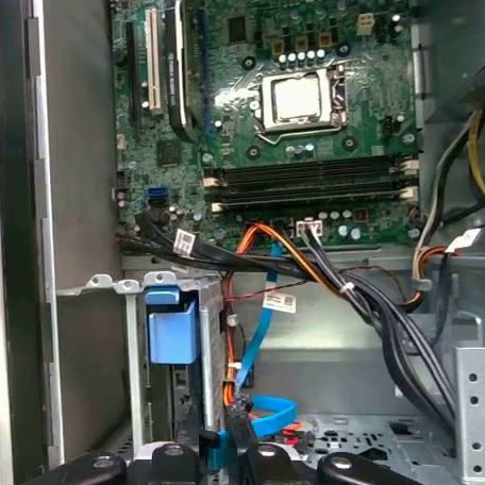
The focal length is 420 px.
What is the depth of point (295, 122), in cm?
33.5
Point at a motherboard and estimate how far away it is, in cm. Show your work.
Location: (265, 109)
Opposite edges: (116, 123), (416, 123)
Span in the image = 416 − 116 = 300 px
Physical span ≈ 24.4 cm
Depth = focal length × physical span / span in the image = 420 × 24.4 / 300 = 34.2 cm
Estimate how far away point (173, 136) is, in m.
0.36
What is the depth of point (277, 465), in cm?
10.3
